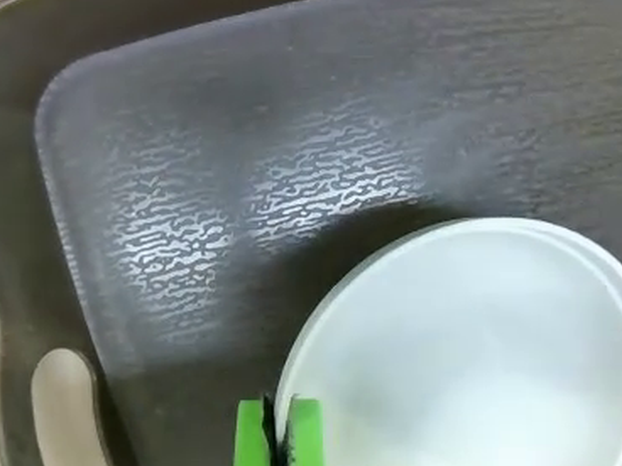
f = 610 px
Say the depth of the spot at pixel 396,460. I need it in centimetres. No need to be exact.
18cm
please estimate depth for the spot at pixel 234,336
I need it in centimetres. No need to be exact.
19cm
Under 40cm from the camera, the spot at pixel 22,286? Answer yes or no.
Yes
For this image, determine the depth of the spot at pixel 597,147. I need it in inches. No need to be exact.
8in
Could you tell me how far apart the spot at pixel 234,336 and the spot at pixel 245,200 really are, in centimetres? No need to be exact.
4cm
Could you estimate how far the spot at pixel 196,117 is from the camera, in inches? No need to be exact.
7in
